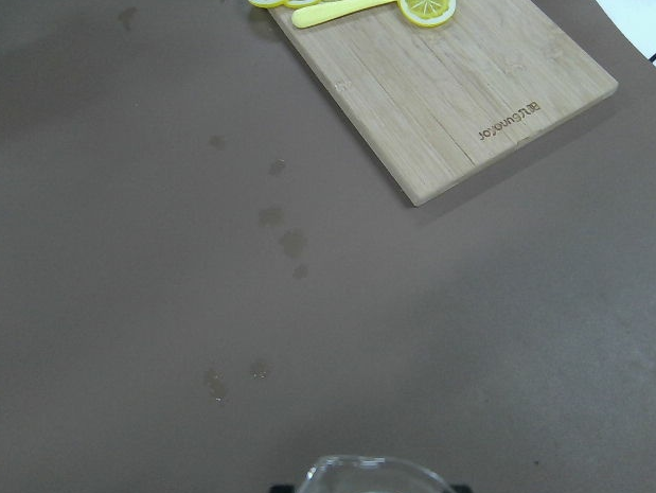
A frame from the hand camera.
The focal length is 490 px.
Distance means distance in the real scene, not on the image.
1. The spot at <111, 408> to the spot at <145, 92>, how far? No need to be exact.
About 31cm.
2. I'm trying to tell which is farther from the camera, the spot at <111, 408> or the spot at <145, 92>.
The spot at <145, 92>.
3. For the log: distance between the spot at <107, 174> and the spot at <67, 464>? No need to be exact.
About 26cm.
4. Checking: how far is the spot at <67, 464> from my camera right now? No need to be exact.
About 38cm.
